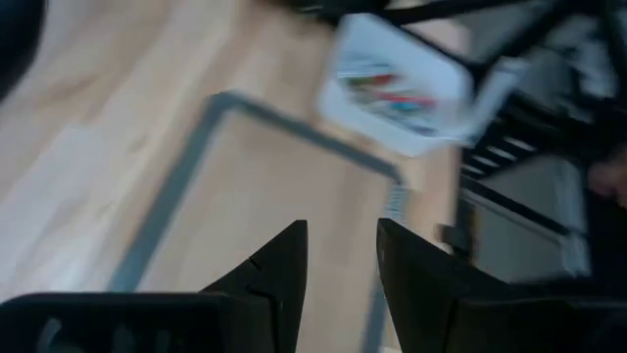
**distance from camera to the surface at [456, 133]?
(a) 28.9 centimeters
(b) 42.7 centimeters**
(b)

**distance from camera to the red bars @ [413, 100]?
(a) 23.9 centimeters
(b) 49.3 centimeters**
(b)

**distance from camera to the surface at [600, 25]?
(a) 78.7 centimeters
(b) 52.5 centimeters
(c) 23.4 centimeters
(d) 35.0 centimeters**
(b)

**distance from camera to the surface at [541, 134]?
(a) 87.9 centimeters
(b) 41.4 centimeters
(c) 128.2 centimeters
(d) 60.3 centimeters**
(d)

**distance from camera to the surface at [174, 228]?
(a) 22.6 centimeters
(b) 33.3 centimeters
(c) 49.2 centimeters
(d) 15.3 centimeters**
(b)

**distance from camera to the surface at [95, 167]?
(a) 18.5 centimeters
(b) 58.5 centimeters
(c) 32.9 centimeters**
(c)

